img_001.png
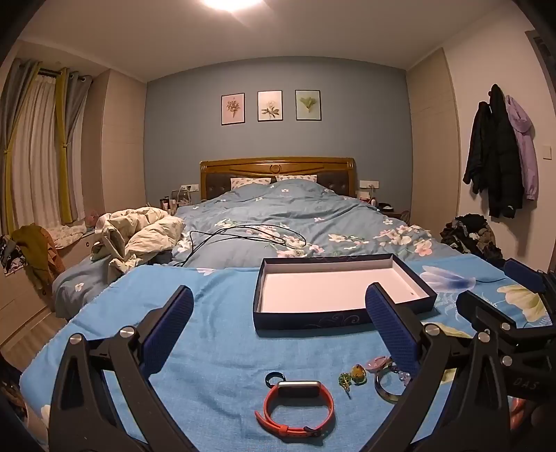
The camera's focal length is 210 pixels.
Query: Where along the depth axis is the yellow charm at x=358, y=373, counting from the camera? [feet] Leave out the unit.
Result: 0.6
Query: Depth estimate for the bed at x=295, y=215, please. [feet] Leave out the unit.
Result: 4.3
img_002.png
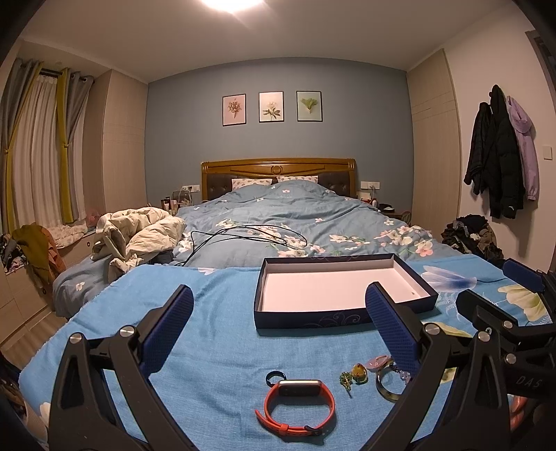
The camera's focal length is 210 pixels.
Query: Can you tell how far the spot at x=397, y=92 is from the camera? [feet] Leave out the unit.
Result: 6.9
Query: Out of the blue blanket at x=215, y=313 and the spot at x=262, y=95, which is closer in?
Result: blue blanket at x=215, y=313
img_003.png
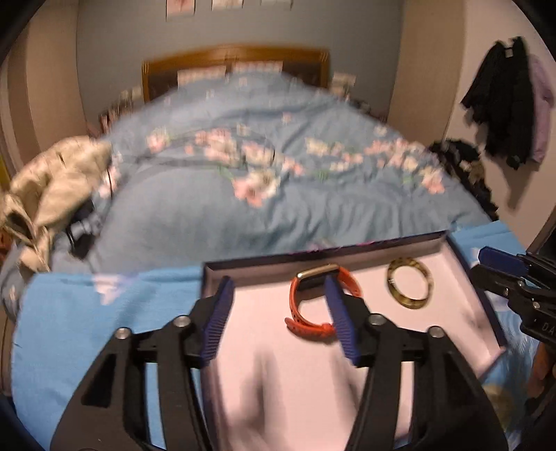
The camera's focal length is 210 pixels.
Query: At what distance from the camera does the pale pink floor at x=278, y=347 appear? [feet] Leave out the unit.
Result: 0.5
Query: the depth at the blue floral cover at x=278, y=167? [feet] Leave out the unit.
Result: 1.8
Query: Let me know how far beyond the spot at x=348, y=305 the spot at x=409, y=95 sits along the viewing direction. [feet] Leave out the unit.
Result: 5.1
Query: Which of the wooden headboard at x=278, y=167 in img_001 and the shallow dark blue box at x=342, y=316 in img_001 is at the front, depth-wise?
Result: shallow dark blue box
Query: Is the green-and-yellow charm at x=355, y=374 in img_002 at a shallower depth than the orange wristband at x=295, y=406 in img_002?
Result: no
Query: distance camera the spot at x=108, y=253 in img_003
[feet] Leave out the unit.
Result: 0.9
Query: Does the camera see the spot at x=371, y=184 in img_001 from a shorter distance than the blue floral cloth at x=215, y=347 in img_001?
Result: no
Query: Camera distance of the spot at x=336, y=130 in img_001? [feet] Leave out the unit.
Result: 7.5
